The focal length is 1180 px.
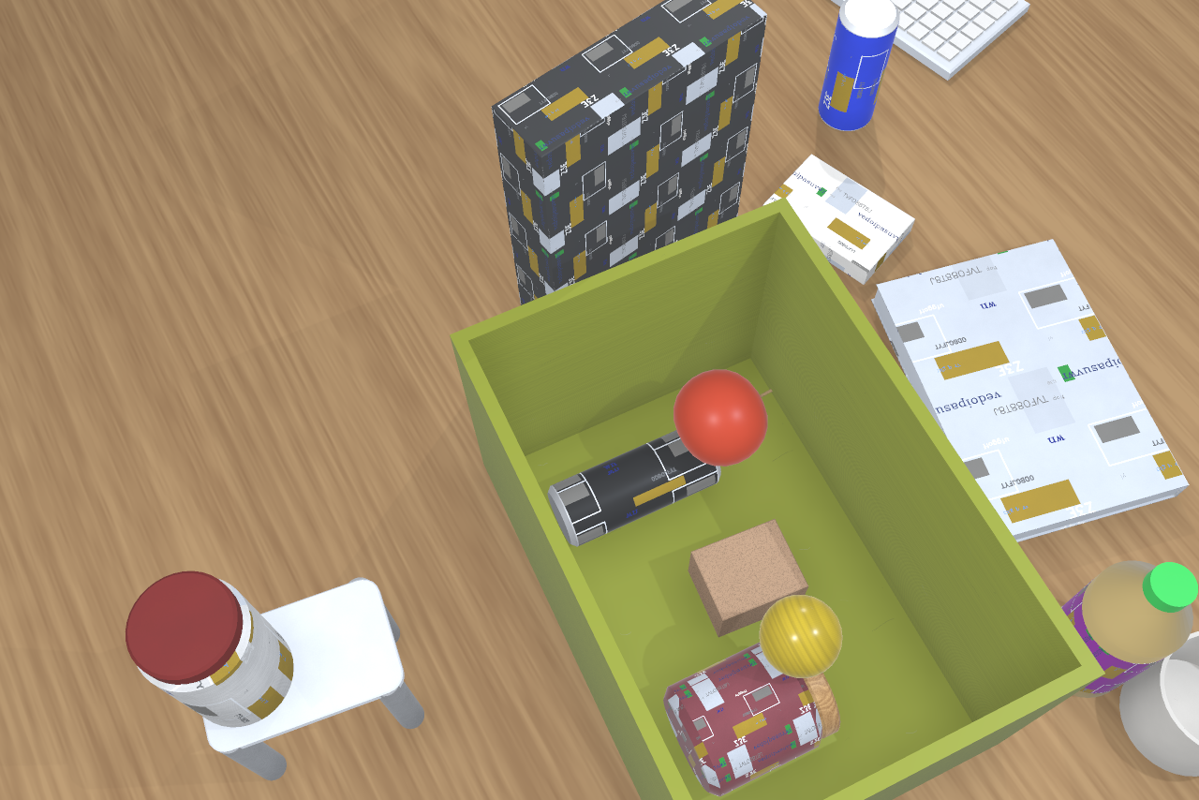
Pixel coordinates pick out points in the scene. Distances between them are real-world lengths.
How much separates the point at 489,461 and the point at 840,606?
0.985ft

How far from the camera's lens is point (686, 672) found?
911 millimetres

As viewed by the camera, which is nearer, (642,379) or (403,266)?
(642,379)

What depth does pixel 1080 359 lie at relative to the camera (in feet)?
3.287

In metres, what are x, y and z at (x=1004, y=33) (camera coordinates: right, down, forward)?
(0.413, -0.374, 1.200)

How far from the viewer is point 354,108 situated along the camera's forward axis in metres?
1.171

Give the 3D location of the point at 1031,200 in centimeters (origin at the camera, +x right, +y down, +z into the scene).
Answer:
(40.6, -18.8, 110.7)

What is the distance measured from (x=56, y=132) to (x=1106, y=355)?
39.65 inches

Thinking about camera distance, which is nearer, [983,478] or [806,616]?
[806,616]

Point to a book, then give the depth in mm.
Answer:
[1028,389], 990 mm

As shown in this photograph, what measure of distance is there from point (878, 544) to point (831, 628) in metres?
0.150

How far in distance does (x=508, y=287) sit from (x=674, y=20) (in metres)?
0.323

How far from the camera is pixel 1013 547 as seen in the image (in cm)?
72.5

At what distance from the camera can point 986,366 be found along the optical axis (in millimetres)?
1000

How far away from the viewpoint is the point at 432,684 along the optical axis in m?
0.913

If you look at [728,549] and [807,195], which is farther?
[807,195]

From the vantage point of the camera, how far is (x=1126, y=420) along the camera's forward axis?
97.6 centimetres

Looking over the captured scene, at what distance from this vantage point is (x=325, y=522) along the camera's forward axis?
97.5cm
